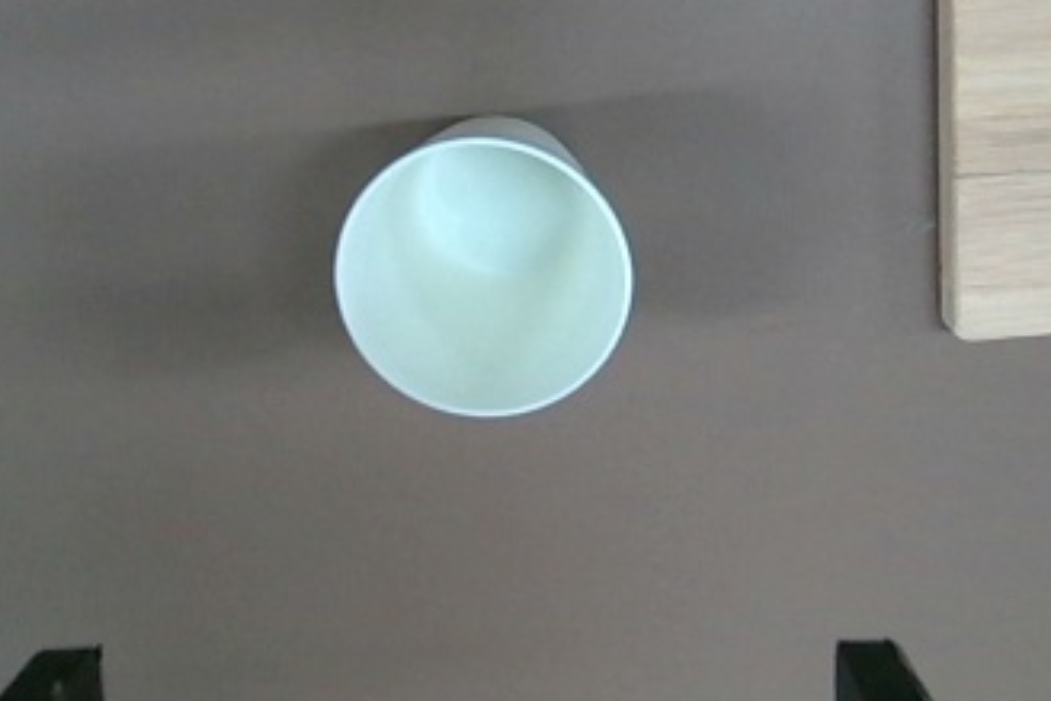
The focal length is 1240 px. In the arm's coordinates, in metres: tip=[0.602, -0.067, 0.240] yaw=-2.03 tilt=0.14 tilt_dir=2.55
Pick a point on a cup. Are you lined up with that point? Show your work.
Cup: at (485, 280)
Where the gripper would land: (523, 213)
Error right in the picture ≈ -0.013 m
Error up in the picture ≈ -0.020 m
Picture right, in the arm's axes = (cos(yaw), sin(yaw)) = (cos(-2.03), sin(-2.03)) = (-0.443, -0.896)
Picture up, in the arm's axes = (-sin(yaw), cos(yaw)) = (0.896, -0.443)
Move = error right × picture right + error up × picture up = -0.013 × (-0.443, -0.896) + (-0.020) × (0.896, -0.443) = (-0.012, 0.021) m
Goal = tip + move = (0.602, -0.067) + (-0.012, 0.021) = (0.590, -0.046) m
Length of the move = √((-0.012)² + 0.021²) = 0.024 m
Lined up (within 0.02 m)? 0.024 ≥ 0.02, so no
